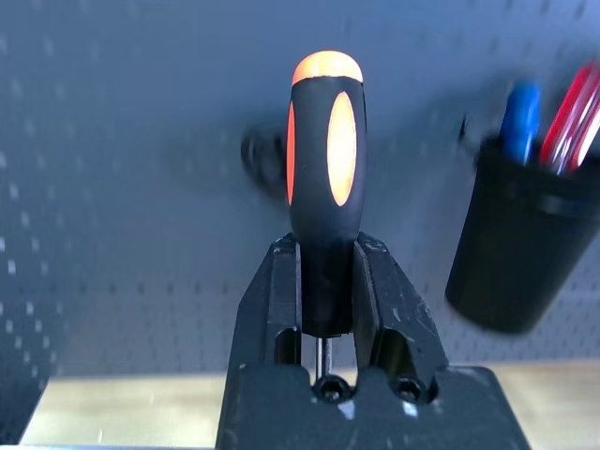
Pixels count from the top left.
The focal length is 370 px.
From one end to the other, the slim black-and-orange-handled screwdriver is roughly 3.6 inches.
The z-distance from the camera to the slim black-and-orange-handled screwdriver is 4.4 inches.
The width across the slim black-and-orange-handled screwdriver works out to 1.0 inches.
